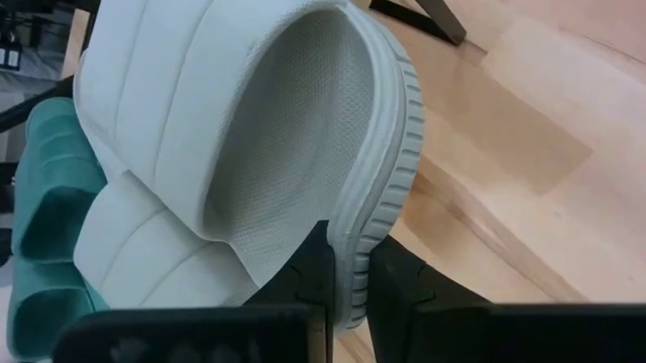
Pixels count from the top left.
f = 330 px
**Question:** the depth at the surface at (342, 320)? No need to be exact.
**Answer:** 0.09 m.

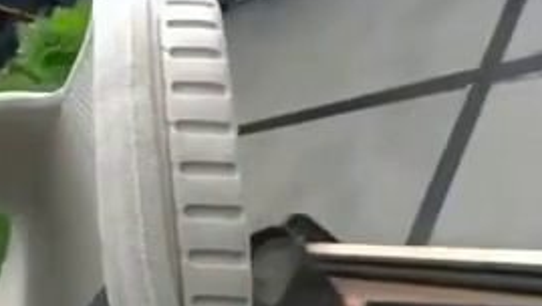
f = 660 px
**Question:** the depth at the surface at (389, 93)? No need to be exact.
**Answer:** 2.57 m.

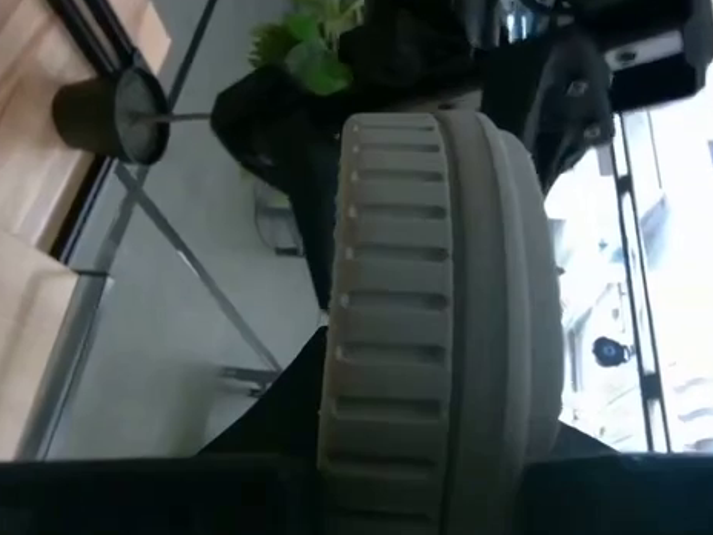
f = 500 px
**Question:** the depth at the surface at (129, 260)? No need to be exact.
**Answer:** 2.19 m.

